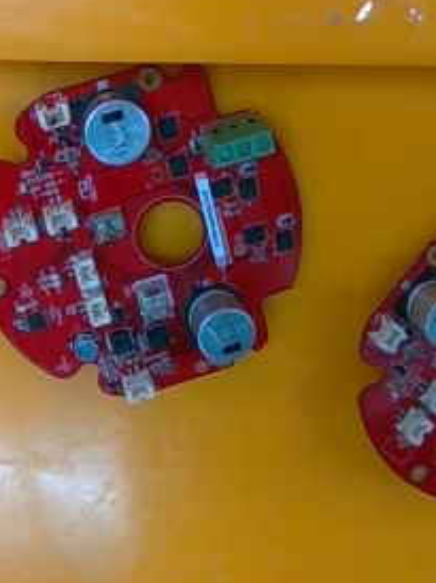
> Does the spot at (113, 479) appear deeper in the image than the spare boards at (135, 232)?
yes
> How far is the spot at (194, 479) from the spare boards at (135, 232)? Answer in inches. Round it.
approx. 4 in
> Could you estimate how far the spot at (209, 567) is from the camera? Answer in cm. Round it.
approx. 29 cm
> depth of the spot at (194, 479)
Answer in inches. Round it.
approx. 11 in
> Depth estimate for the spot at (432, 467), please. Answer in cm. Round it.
approx. 26 cm
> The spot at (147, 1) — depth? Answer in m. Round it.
approx. 0.15 m
